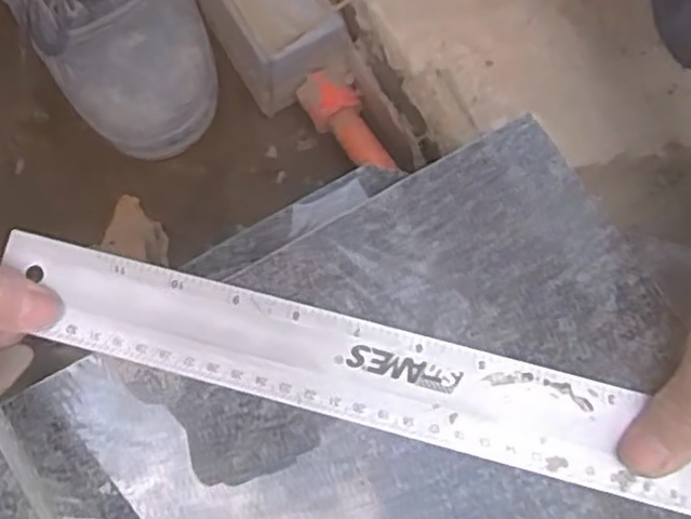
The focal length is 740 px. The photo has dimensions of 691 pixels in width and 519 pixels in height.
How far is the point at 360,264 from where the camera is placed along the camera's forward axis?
31.4cm

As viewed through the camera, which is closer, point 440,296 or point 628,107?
point 440,296

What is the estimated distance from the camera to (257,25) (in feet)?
1.399

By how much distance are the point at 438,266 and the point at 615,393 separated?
83mm

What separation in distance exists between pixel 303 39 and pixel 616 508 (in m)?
0.287

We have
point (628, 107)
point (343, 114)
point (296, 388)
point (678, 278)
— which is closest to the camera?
point (296, 388)

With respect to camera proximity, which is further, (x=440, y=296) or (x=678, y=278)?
(x=678, y=278)

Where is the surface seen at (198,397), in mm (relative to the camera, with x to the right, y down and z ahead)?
(-60, 55, 297)

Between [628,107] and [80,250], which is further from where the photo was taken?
[628,107]

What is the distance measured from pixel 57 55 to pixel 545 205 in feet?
1.013

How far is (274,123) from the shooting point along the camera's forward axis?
50.5 centimetres

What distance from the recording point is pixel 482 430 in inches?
11.93

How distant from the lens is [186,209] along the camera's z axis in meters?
0.485

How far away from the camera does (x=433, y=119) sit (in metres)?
0.408

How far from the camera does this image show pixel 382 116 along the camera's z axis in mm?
464

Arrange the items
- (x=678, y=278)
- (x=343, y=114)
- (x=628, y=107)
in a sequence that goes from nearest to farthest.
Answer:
(x=678, y=278) < (x=628, y=107) < (x=343, y=114)

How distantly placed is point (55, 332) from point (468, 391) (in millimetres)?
168

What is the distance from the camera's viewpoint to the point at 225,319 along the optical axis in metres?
0.300

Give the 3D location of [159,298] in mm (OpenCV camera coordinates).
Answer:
(-77, 16, 299)

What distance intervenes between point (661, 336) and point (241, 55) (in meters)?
0.289

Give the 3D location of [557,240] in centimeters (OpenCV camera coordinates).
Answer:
(8.8, -0.9, 32.5)

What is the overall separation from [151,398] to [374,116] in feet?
0.806

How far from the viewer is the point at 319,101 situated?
0.466 m
